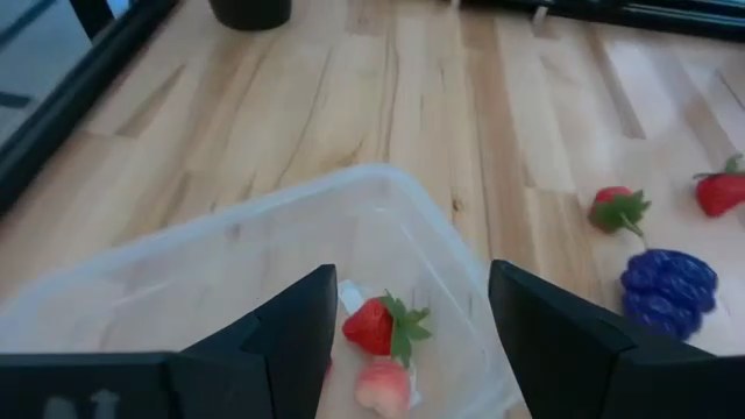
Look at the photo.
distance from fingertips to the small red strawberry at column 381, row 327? approx. 9.8 centimetres
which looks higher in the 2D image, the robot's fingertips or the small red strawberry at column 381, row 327 the robot's fingertips
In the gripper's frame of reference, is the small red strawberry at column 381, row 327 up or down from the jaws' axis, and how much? 6.9 centimetres down
